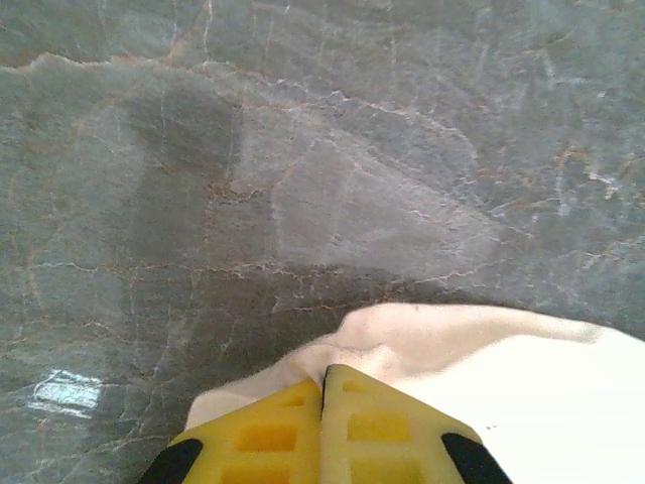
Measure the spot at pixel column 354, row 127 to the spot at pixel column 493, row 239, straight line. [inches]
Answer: 2.9 in
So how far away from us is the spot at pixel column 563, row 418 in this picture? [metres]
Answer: 0.191 m
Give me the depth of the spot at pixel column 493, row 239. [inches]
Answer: 6.2 in
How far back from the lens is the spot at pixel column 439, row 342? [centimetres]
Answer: 15.6 cm
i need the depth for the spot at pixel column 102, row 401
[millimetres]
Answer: 127 mm
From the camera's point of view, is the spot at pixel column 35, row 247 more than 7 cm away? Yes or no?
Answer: yes
